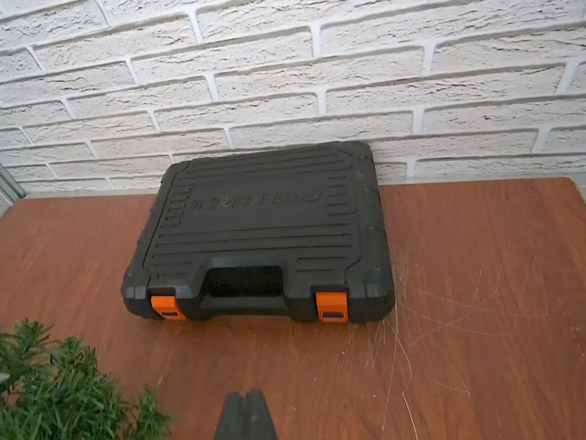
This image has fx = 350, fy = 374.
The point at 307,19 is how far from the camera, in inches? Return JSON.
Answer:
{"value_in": 17.5}
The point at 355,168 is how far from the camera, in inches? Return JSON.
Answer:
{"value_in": 20.7}
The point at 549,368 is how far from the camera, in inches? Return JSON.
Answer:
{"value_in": 16.2}
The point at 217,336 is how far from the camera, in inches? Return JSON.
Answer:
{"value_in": 18.6}
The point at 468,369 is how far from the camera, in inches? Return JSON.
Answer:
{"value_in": 16.4}
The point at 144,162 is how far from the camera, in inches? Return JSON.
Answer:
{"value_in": 25.8}
